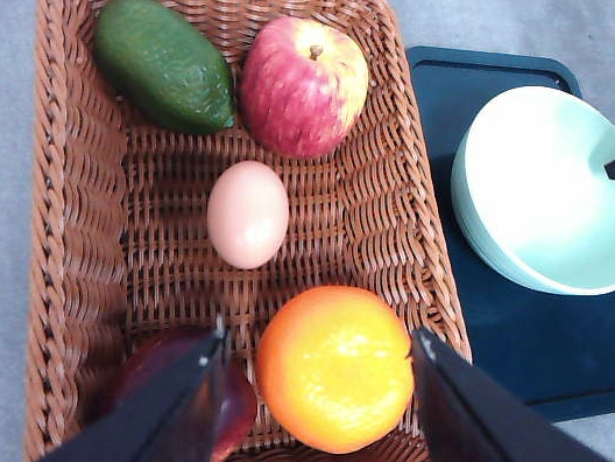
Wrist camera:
Which one is closer up, the green avocado at [164, 64] or the dark red fruit at [239, 407]?
a. the dark red fruit
b. the green avocado
a
Need to know if the bowl at [553, 203] is further from the camera than the red-yellow apple at [303, 85].
a. No
b. Yes
b
how far is it the red-yellow apple at [303, 85] to the wicker basket at [78, 230]
a. 12.8 cm
b. 18.3 cm
c. 26.1 cm
a
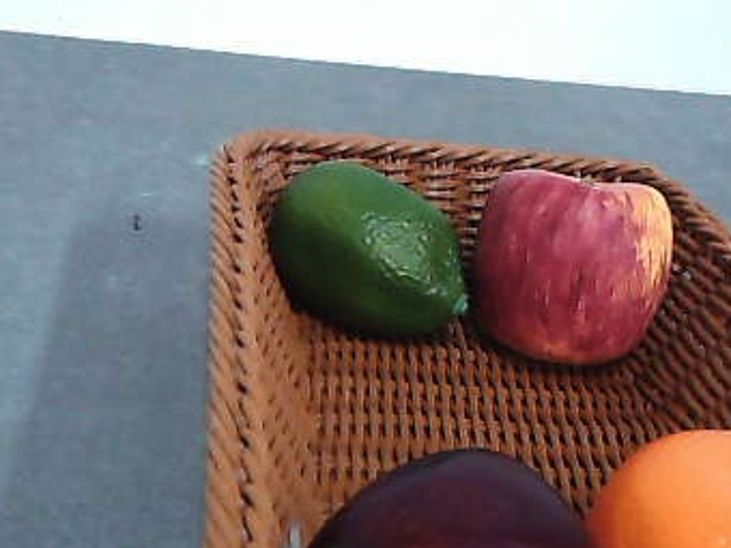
Which one is closer up, the red-yellow apple at [572, 263] or pixel [151, 252]?
a. the red-yellow apple at [572, 263]
b. pixel [151, 252]
a
Need to know if pixel [495, 415] is further from the camera than pixel [287, 13].
a. No
b. Yes
a
how far is it the red-yellow apple at [572, 263] to pixel [123, 314]
a. 17.5 cm
b. 37.0 cm
a
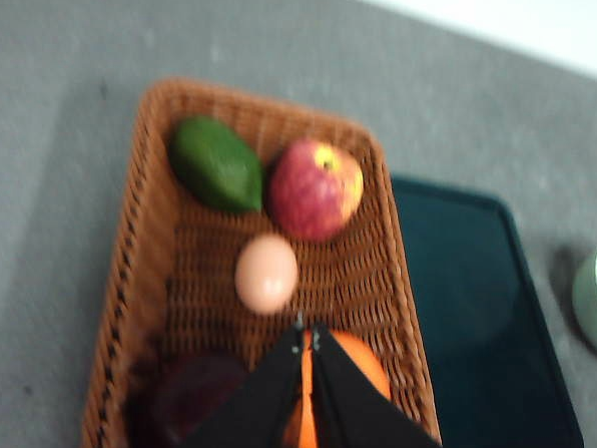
Need to know if pixel [557, 152] is further from the camera than the green fruit at [216, 163].
a. Yes
b. No
a
how far is it the apple at [316, 186] to the egg at [266, 274]
a. 2.1 cm
b. 7.1 cm
c. 3.9 cm
d. 12.9 cm
b
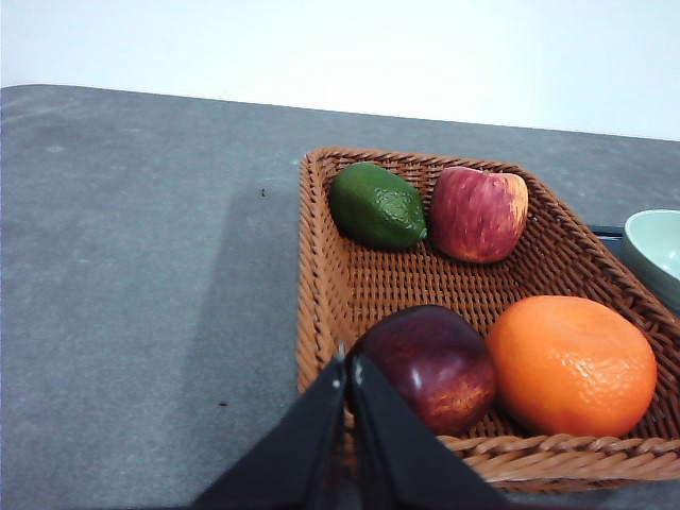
Need to know if the red-yellow apple at [478, 215] is further from the camera than pixel [563, 22].
a. Yes
b. No
b
how far is it the dark red fruit at [425, 366] to the red-yellow apple at [478, 215]
a. 16.6 cm
b. 31.9 cm
c. 61.4 cm
a
